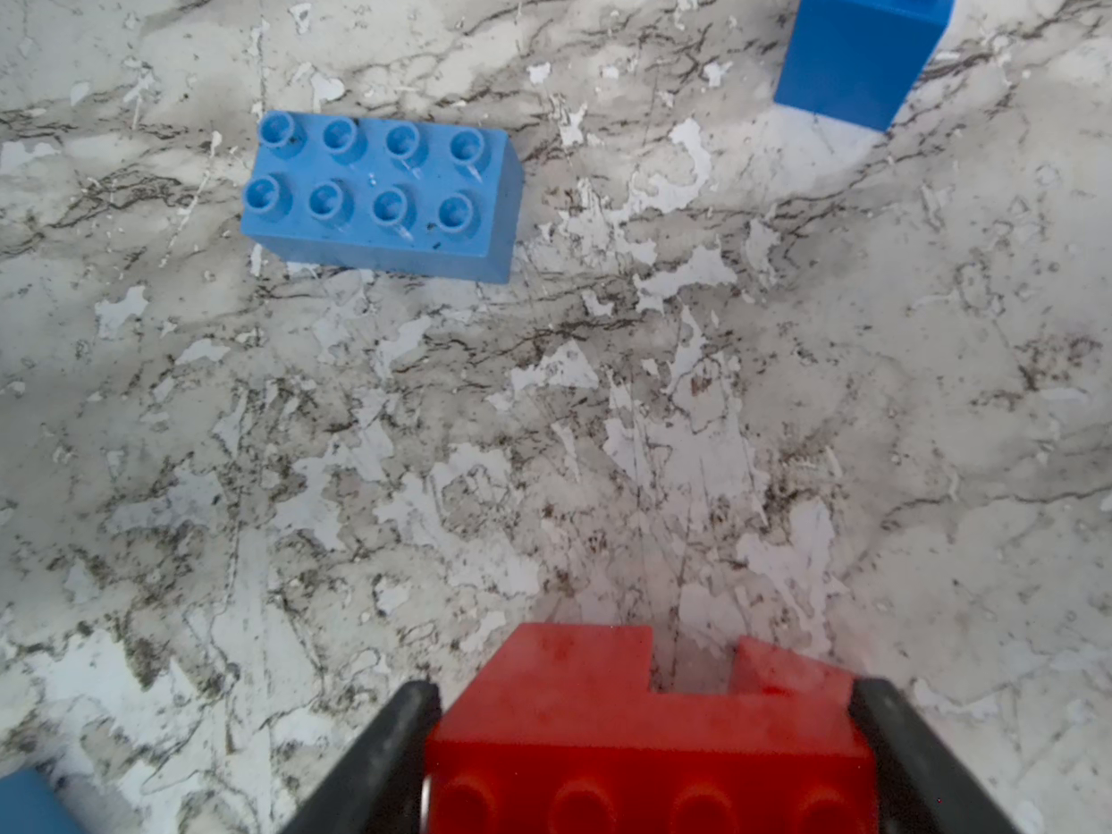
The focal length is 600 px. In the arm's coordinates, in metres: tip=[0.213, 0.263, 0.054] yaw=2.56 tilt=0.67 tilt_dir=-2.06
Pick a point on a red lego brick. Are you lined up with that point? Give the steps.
Red lego brick: at (617, 801)
Going straight down, the gripper lands at: (634, 723)
Offset right in the picture ≈ 0.000 m
Offset up in the picture ≈ -0.001 m
Picture right, in the arm's axes = (cos(yaw), sin(yaw)) = (cos(2.56), sin(2.56)) = (-0.836, 0.549)
Picture up, in the arm's axes = (-sin(yaw), cos(yaw)) = (-0.549, -0.836)
Move = offset right * picture right + offset up * picture up = 0.000 * (-0.836, 0.549) + (-0.001) * (-0.549, -0.836) = (0.001, 0.001) m
New position = tip + move = (0.213, 0.263) + (0.001, 0.001) = (0.214, 0.264) m
Length of the move = sqrt(0.001^2 + 0.001^2) = 0.001 m
Lined up (within 0.02 m)? 0.001 < 0.02, so yes
